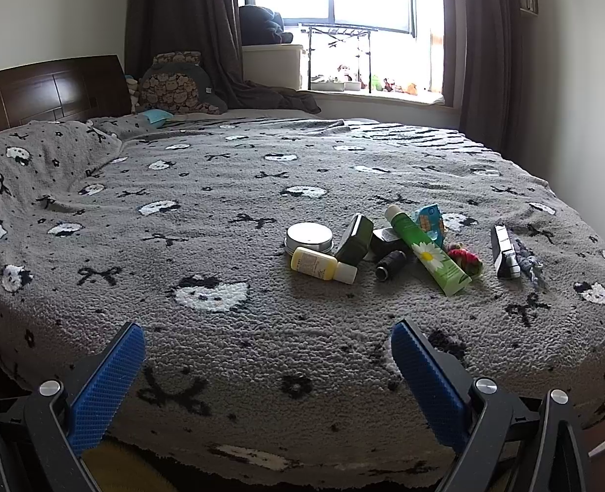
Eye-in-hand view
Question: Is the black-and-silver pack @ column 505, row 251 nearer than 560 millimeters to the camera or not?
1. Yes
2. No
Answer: 1

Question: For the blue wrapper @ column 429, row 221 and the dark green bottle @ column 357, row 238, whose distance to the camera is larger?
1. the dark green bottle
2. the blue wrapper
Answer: 2

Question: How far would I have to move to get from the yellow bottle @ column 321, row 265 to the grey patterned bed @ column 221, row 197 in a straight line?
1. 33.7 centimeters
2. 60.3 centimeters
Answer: 1

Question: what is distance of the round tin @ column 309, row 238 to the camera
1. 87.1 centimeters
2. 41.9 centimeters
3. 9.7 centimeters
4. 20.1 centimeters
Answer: 2

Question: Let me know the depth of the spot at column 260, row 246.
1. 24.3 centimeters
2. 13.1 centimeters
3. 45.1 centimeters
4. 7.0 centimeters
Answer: 3

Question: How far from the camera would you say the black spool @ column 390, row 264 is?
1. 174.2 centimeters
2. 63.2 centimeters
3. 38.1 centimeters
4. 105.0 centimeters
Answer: 3

